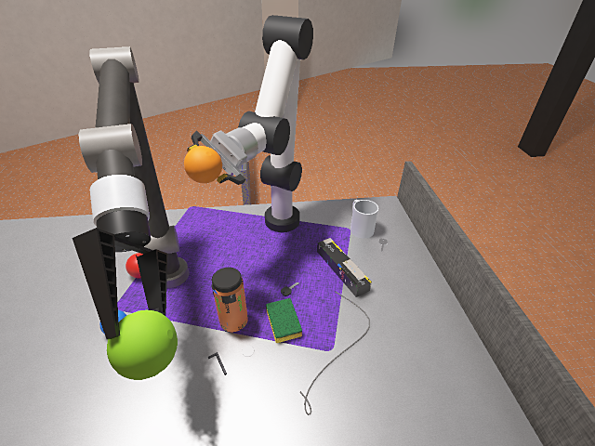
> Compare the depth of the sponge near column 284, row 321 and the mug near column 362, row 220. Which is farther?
mug
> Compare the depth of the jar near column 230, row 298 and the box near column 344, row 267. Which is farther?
box
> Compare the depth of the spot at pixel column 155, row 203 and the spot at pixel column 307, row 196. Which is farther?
spot at pixel column 307, row 196
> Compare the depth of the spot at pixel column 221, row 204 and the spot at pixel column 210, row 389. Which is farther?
spot at pixel column 221, row 204
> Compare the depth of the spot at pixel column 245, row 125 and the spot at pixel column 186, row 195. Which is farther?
spot at pixel column 186, row 195
